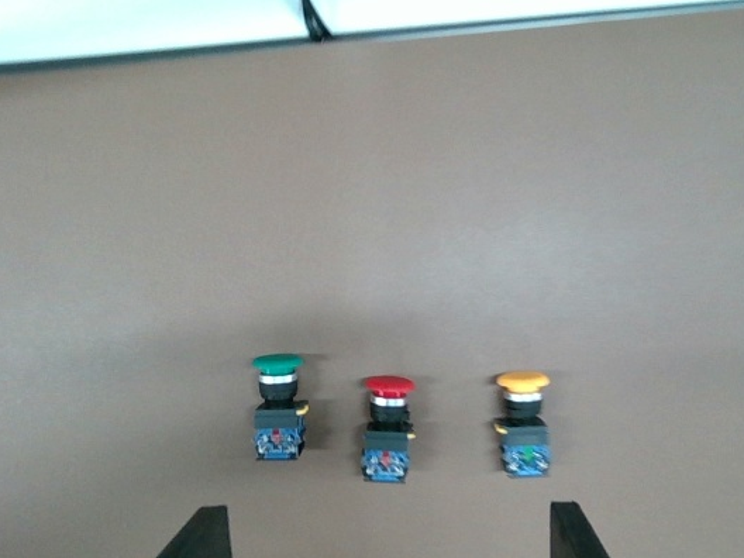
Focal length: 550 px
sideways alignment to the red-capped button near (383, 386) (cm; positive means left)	+2
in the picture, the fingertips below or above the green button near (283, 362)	below
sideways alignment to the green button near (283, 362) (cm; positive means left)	+9
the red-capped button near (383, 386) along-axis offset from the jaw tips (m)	0.25
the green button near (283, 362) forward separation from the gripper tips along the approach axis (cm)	25
